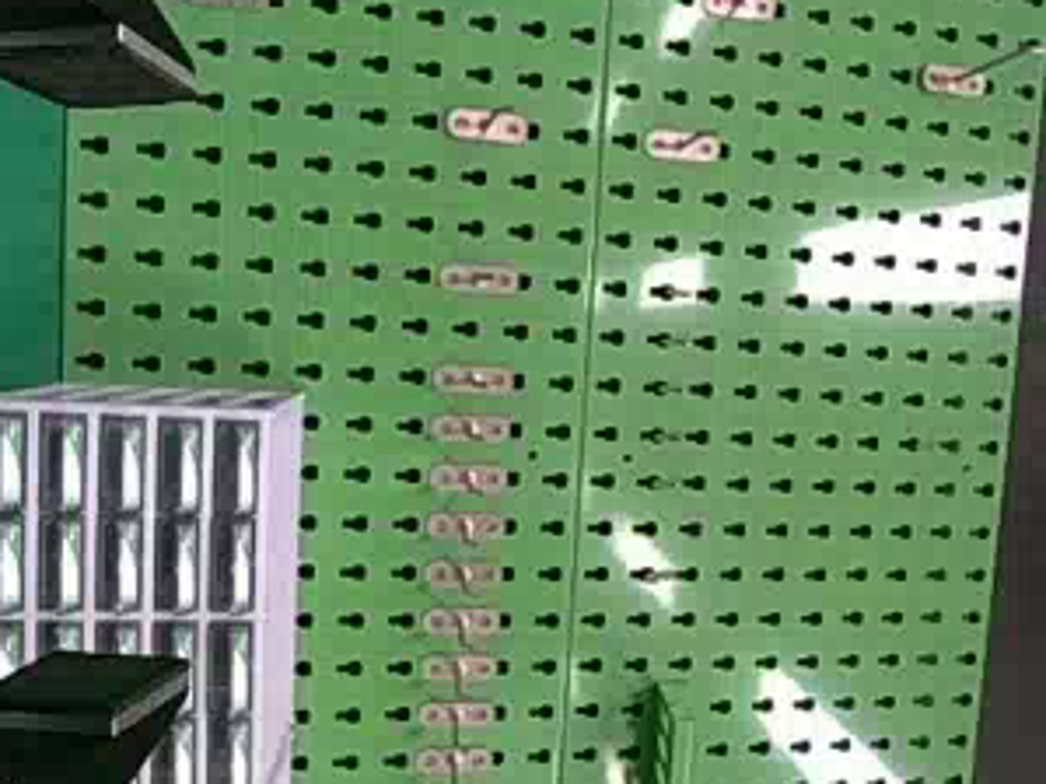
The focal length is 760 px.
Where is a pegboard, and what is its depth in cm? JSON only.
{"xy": [750, 327], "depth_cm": 79.7}
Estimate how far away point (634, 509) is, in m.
0.793
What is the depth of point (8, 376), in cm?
61.0
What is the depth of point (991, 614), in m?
0.950
